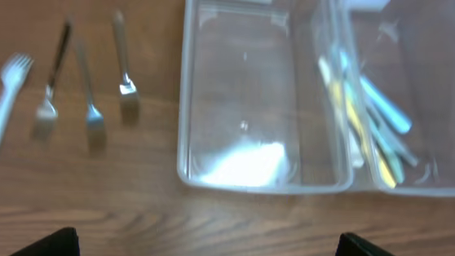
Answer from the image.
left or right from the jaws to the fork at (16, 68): left
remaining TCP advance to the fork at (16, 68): 30.5 centimeters
